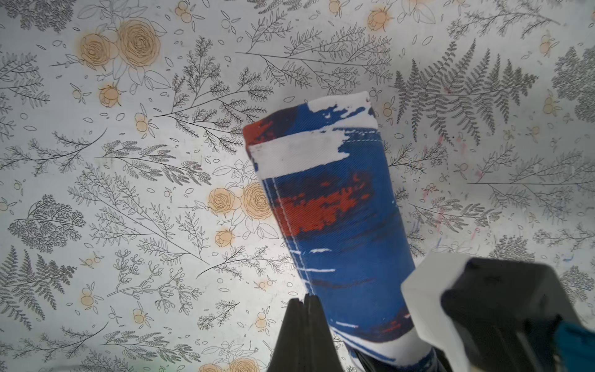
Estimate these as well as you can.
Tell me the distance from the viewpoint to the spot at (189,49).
0.202m
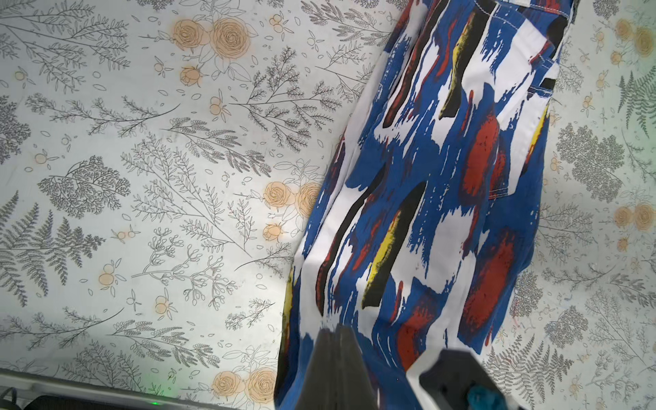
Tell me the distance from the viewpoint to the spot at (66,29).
0.218m
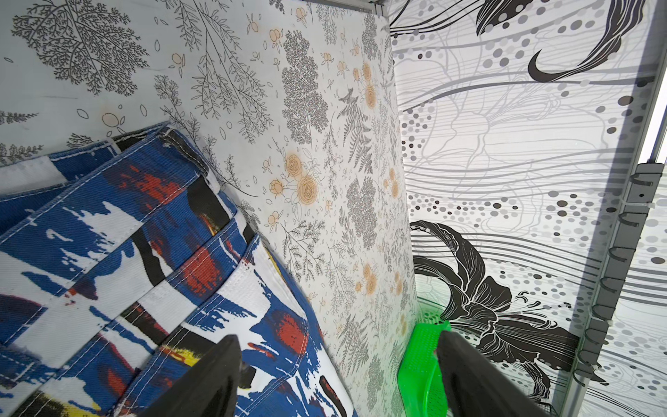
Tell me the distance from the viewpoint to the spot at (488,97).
0.479m
